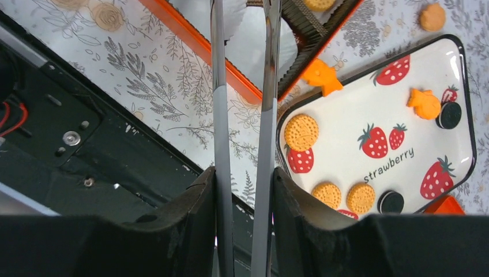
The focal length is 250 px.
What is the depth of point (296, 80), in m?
0.265
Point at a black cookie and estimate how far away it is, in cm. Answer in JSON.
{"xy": [389, 204], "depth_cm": 40.2}
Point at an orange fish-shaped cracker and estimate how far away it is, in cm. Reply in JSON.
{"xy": [425, 102], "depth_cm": 38.3}
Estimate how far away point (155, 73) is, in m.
0.274
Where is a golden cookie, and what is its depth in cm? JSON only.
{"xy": [301, 128], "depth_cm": 32.6}
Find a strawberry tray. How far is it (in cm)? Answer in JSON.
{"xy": [387, 149], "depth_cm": 39.6}
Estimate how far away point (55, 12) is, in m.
0.237
